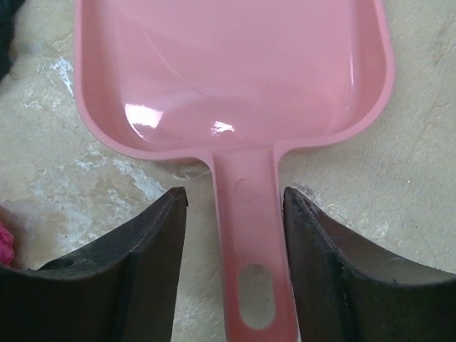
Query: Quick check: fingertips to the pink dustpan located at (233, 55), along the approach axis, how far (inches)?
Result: 3.1 inches
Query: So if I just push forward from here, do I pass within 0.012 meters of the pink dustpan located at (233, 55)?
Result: no
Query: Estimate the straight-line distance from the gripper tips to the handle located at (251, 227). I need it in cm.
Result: 1.2 centimeters
